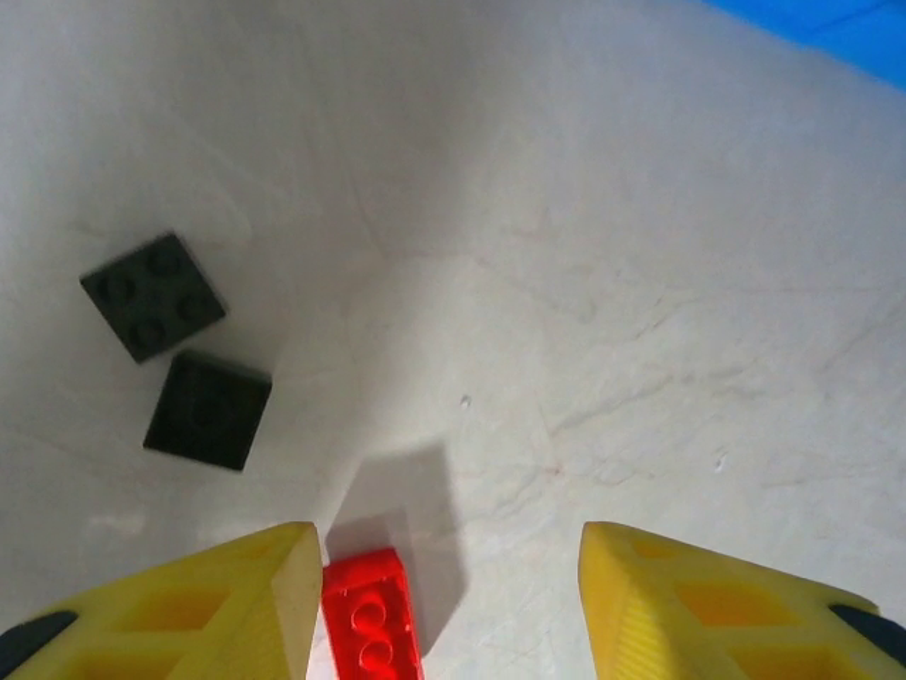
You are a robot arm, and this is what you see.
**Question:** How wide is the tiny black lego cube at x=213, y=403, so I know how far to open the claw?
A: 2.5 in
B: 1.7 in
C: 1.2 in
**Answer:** C

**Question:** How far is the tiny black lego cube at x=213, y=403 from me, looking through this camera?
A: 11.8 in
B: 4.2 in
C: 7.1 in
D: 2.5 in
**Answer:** C

